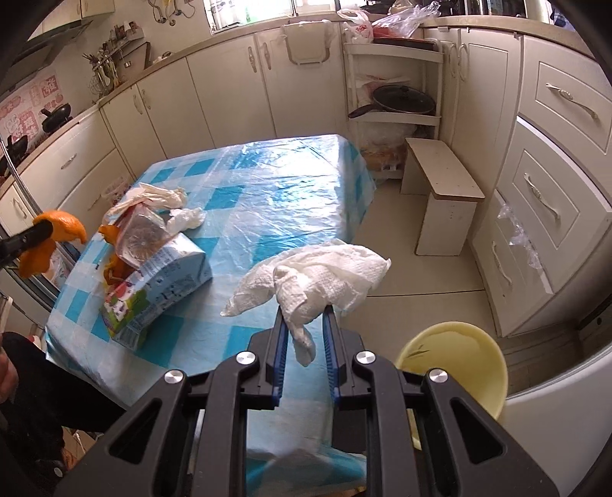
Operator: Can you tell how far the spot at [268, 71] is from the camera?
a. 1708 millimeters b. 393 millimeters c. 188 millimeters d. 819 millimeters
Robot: d.
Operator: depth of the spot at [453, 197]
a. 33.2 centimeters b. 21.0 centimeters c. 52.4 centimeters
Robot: c.
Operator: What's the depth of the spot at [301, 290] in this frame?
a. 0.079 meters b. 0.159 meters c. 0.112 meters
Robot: c.
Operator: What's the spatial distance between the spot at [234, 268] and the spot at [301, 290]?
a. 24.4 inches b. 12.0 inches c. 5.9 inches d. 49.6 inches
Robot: c.
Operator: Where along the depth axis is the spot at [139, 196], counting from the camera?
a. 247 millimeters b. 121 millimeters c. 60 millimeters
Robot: a.
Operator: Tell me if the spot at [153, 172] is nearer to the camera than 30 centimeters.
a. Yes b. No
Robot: b.
